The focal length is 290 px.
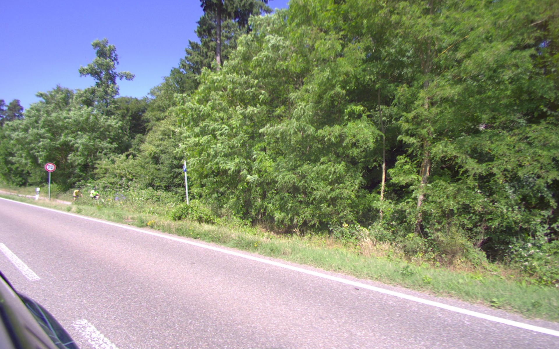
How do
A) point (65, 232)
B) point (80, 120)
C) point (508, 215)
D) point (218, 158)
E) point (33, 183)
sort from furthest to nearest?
point (33, 183)
point (80, 120)
point (218, 158)
point (65, 232)
point (508, 215)

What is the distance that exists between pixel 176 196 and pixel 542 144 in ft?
75.7

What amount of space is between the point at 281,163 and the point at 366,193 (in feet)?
12.0

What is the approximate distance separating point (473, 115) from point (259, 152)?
691 cm

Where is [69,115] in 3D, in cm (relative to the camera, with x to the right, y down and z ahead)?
(-2592, -706, 3667)

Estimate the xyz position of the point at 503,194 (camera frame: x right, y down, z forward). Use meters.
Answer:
(6.66, 0.60, 8.47)

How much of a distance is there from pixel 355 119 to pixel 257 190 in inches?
174

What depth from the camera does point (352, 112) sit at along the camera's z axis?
9271 mm

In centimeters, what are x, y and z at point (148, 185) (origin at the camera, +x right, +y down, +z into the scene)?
(-1281, 121, 2932)

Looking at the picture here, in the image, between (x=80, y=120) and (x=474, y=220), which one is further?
(x=80, y=120)

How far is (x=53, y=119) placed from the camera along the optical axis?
3361 cm

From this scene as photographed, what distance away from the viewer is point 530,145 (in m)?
6.78

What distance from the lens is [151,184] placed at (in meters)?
28.8

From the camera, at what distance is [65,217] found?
11759mm

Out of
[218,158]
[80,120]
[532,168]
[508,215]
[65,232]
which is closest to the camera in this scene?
[532,168]

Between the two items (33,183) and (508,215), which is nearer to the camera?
(508,215)

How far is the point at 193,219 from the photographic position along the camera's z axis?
1035 cm

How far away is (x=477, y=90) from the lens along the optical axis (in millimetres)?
6585

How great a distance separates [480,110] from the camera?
7.41m

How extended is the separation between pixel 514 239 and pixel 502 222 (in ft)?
3.02

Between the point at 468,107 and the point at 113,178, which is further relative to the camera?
the point at 113,178

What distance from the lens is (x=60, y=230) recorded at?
862 centimetres

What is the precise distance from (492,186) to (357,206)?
380 cm
